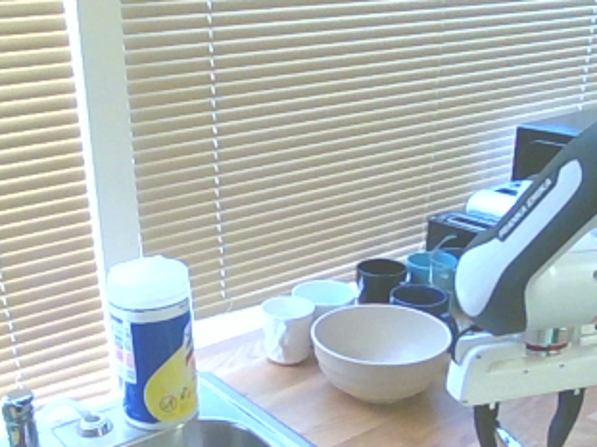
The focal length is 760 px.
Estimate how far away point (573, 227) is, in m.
0.584
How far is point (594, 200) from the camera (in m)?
0.556
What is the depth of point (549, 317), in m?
0.689
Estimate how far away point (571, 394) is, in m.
0.874
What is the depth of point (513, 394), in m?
0.851
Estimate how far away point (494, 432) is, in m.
0.877
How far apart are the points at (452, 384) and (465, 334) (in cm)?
6.1
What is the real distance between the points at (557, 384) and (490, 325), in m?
0.221
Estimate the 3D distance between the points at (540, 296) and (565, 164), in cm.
14.0
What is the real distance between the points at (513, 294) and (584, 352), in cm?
24.7
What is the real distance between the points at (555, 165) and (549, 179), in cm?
1.1
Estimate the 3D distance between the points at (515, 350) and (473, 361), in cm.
4.9
